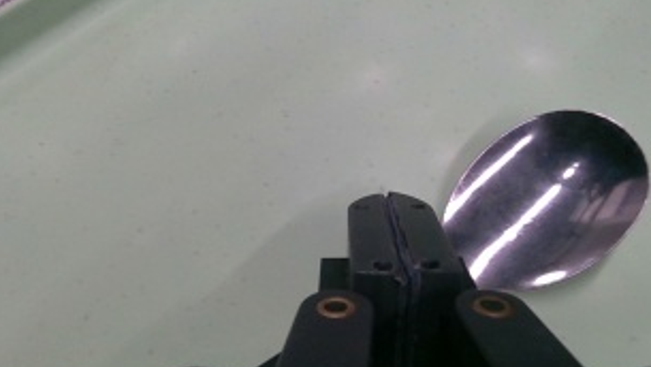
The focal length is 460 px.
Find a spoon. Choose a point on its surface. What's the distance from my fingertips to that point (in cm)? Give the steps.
Where the fingertips would meet: pixel (377, 237), depth ~ 11.4 cm
Spoon: pixel (549, 195), depth ~ 12.2 cm
Ahead = object depth - fingertip depth = 12.2 - 11.4 = 0.8 cm
Right of the fingertips ~ 4.6 cm
Down from the fingertips ~ -1.1 cm
Total distance = sqrt(ahead**2 + right**2 + down**2) = sqrt(0.8**2 + 4.6**2 + (-1.1)**2) = 4.8 cm
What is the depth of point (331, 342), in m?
0.064
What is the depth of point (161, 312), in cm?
11.0
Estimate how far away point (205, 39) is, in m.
0.145
